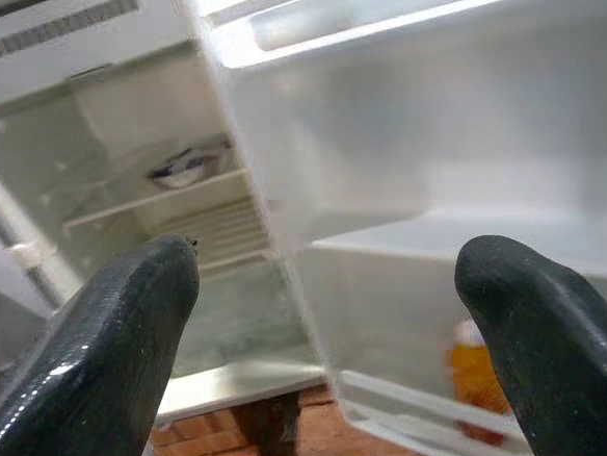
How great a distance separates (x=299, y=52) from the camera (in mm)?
371

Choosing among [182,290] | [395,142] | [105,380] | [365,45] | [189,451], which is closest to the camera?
[105,380]

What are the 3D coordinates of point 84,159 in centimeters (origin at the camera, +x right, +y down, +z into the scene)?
(-43.5, -13.6, 85.3)

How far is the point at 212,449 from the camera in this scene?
3.044ft

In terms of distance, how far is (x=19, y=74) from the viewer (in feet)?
2.034

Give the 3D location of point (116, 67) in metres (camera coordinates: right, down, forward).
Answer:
(-0.273, -0.235, 0.628)

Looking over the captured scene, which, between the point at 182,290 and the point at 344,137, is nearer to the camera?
the point at 182,290

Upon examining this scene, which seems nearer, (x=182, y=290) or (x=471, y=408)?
(x=182, y=290)

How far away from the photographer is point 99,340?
0.061 meters

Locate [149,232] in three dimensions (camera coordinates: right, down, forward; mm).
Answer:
(-364, 11, 1011)

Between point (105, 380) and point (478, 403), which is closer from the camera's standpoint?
point (105, 380)

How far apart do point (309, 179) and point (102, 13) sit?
1.244 ft

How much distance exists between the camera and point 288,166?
1.618 feet

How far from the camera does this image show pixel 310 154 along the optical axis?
499 mm

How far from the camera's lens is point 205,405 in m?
0.849

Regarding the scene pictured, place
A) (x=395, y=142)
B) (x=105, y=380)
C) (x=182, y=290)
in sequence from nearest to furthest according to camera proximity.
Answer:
(x=105, y=380)
(x=182, y=290)
(x=395, y=142)

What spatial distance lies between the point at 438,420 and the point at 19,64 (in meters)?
0.766

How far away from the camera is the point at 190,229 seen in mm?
943

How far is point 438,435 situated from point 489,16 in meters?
0.515

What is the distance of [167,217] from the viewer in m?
1.006

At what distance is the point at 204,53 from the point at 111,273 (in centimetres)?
38.9

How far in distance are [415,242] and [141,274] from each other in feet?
1.299

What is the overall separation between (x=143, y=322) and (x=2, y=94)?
72.5 cm
